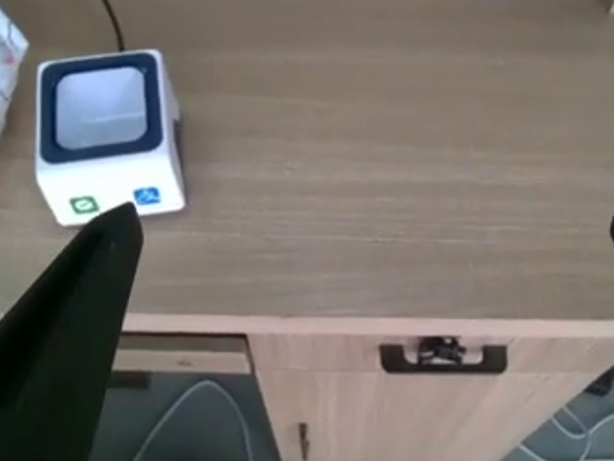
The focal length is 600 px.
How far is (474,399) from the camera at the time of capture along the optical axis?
2.214ft

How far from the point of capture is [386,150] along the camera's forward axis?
0.501 metres

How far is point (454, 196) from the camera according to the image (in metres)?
0.476

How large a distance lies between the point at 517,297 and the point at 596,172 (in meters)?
0.145

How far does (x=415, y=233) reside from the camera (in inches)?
18.03

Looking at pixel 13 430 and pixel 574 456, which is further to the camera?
pixel 574 456

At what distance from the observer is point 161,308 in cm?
42.4

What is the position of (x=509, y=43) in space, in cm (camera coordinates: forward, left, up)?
(57.2, -19.5, 17.9)

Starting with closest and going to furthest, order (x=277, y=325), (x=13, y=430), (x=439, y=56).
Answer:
1. (x=13, y=430)
2. (x=277, y=325)
3. (x=439, y=56)

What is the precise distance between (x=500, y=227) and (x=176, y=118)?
0.270m

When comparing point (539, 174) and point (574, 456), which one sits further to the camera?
point (574, 456)

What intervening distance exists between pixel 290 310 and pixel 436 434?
1.603ft

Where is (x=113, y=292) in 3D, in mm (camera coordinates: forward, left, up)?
(107, 34, -11)

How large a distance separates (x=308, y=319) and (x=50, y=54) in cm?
35.8

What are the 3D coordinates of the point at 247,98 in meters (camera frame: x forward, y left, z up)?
(0.531, 0.051, 0.115)

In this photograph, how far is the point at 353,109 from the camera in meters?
0.524

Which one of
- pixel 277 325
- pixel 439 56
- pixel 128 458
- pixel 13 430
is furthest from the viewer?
pixel 128 458

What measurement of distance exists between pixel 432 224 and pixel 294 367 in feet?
0.693

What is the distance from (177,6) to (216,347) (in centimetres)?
33.2

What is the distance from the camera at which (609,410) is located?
1.123 metres

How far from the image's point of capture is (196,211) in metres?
0.468

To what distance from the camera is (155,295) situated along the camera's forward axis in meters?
0.429

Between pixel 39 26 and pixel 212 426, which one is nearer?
pixel 39 26
